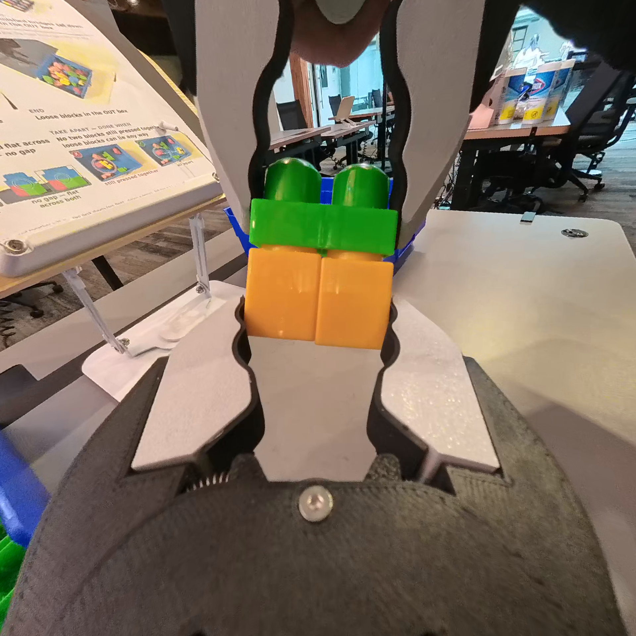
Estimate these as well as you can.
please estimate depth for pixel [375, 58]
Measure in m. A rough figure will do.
Roughly 4.91 metres from the viewpoint.
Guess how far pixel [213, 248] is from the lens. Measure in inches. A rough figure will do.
I'd estimate 24 inches.
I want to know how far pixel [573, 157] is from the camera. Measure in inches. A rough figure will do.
It's 64 inches away.
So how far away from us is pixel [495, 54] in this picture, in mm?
84 millimetres.
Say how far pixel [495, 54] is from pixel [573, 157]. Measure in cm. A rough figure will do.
It's about 233 centimetres.
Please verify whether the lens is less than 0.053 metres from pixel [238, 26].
No.
